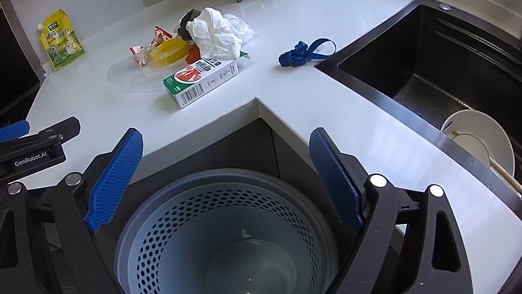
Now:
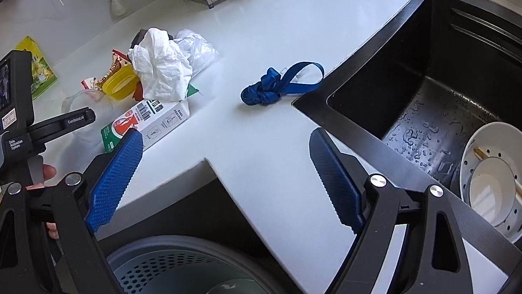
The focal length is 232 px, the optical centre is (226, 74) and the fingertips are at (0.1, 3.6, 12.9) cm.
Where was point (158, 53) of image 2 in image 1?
[216, 25]
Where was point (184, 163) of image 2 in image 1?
[240, 100]
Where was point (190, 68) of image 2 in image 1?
[240, 38]
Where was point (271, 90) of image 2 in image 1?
[301, 55]
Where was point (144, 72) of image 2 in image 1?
[202, 39]
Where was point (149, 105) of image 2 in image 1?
[208, 62]
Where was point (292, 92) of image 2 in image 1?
[314, 58]
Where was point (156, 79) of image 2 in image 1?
[213, 44]
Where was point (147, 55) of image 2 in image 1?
[206, 26]
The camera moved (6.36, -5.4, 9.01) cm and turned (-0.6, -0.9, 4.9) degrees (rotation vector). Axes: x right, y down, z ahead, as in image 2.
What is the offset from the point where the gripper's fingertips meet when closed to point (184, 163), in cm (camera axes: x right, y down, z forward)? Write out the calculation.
Match in image 1: (240, 100)
Lens distortion: too large to triangulate
Estimated depth ≈ 20.3 cm
Right of the camera ≈ -3.9 cm
Down from the camera ≈ 8.3 cm
Offset = (right, down, depth) − fingertips = (-3.9, 8.3, 20.3) − (0.1, 3.6, 12.9) = (-4.0, 4.7, 7.4) cm
Between the fingers? no
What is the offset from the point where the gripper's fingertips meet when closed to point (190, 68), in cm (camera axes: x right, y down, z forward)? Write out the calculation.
Match in image 1: (240, 38)
Lens distortion: small
Corrected for the turn = (240, 38) rotated by (0.6, 0.9, -4.9) degrees = (240, 34)
Parallax in x = 240 − 190 = 50 px
Pixels from centre = 240 − 226 = 14 px
Depth = (focal length × move right − pixels from centre × move ahead) ÷ parallax = (232 × 6.36 − 14 × 9.01) ÷ 50 = (1475.52 − 126.14) ÷ 50 = 1349.38 ÷ 50 = 27.0 cm
Right of the camera = (x − centre x) × depth ÷ focal length = (190 − 226) × 27.0 ÷ 232 = -4.2 cm
Down from the camera = (y − centre y) × depth ÷ focal length = (68 − 74) × 27.0 ÷ 232 = -0.7 cm
Offset = (right, down, depth) − fingertips = (-4.2, -0.7, 27.0) − (0.1, 3.6, 12.9) = (-4.3, -4.3, 14.1) cm
Between the fingers? no
